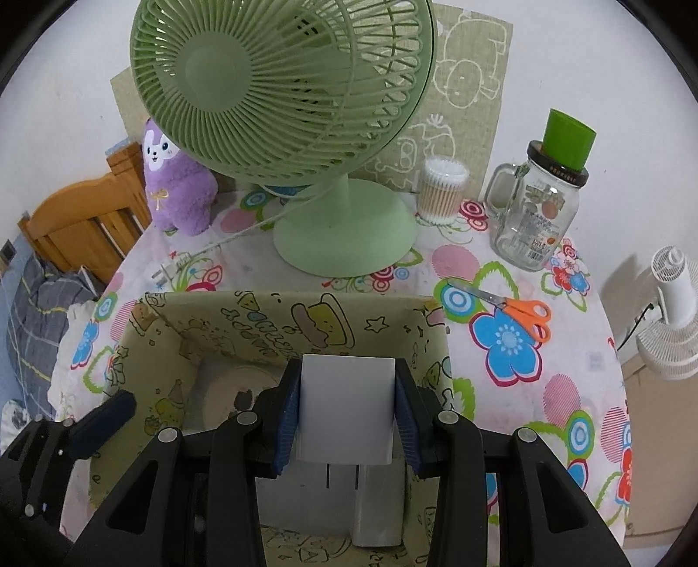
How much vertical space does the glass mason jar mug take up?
134 millimetres

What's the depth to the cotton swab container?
274 millimetres

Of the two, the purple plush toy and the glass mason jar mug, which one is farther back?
the purple plush toy

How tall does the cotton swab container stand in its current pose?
74 millimetres

